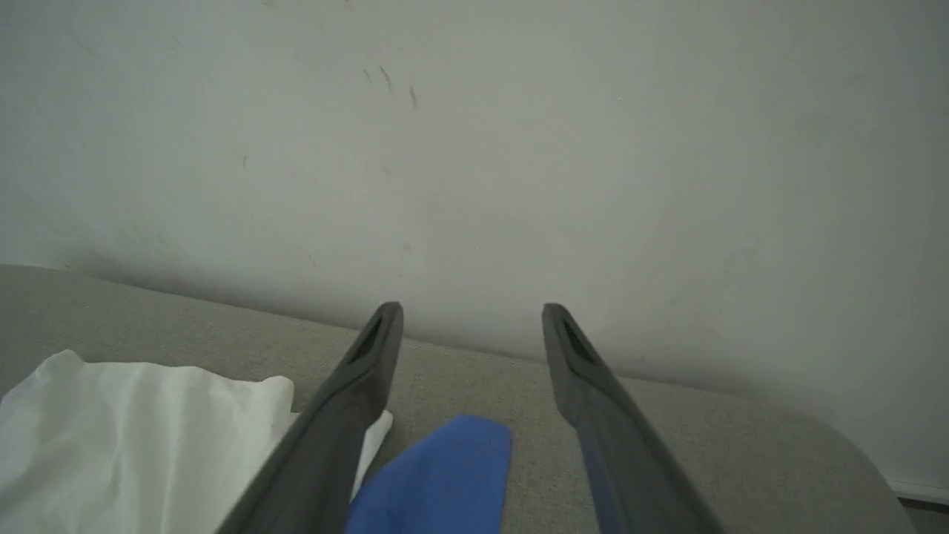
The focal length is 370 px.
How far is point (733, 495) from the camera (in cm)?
24.4
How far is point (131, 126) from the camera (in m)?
0.310
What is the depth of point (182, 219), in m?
0.392
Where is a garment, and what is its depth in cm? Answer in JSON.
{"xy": [433, 494], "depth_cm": 23.1}
